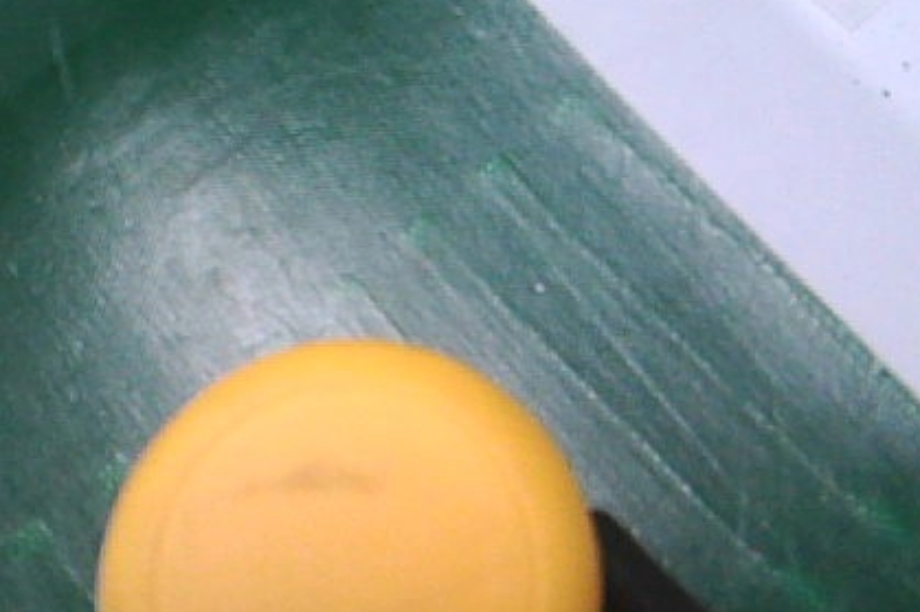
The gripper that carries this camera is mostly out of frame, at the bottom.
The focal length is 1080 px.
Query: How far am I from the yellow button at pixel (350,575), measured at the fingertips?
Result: approx. 4.4 centimeters
